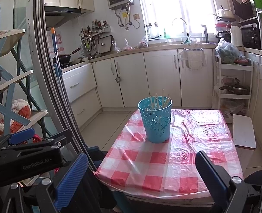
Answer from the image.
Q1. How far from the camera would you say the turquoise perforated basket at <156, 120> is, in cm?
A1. Approx. 46.6 cm

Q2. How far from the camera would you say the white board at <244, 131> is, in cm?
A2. Approx. 61.8 cm

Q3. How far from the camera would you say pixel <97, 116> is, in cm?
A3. Approx. 184.7 cm

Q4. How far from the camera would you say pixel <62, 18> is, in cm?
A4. Approx. 136.9 cm

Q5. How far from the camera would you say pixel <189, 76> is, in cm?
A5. Approx. 128.4 cm

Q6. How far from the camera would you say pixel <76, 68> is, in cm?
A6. Approx. 138.6 cm

